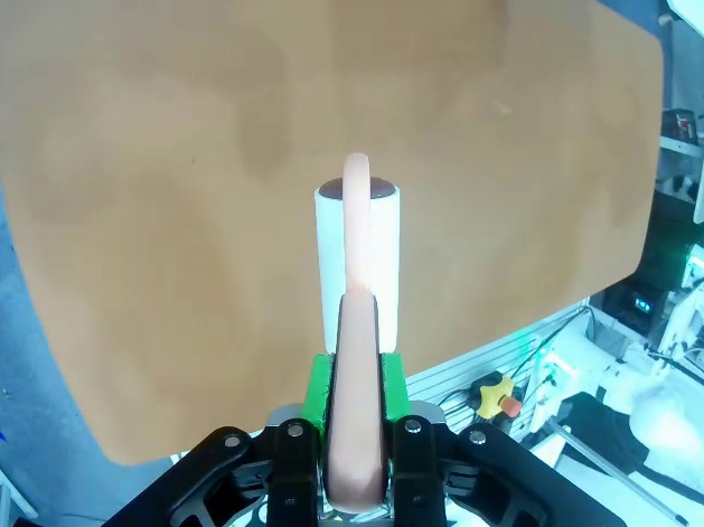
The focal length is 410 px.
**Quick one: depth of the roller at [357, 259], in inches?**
6.6 in or so.

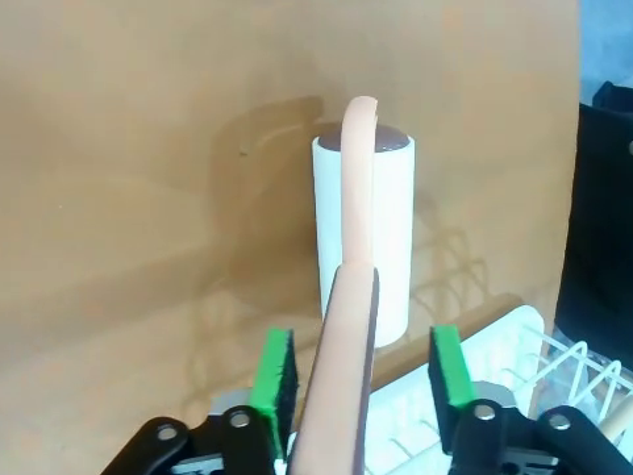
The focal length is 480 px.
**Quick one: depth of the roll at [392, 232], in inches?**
7.6 in or so.

